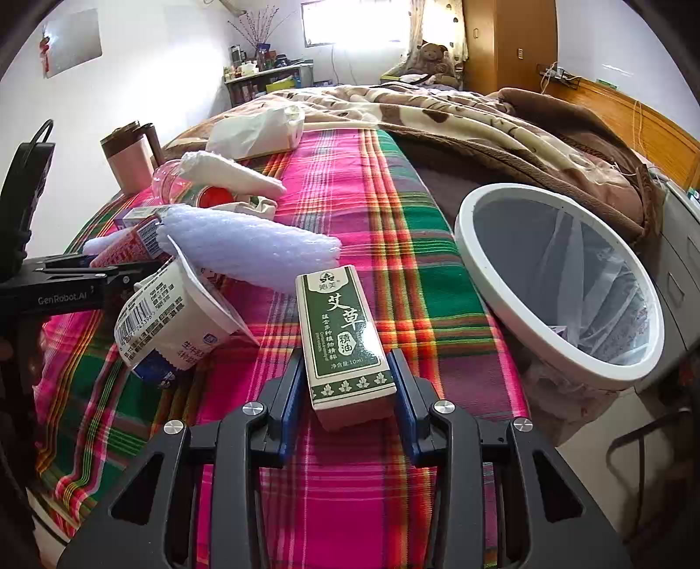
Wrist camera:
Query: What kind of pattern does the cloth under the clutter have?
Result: It has a bright plaid pattern with pink, green, red and yellow stripes.
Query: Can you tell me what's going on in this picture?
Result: A black gripper is positioned around a small box on a cloth-covered surface strewn with packaging, with a bin to the right and a bed behind.
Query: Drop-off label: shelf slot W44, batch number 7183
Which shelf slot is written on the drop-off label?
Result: Slot W44
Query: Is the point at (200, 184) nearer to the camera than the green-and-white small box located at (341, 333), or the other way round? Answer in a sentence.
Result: Between the green-and-white small box located at (341, 333) and the point at (200, 184), the one closer to the camera is the green-and-white small box located at (341, 333).
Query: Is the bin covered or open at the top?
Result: Open at the top
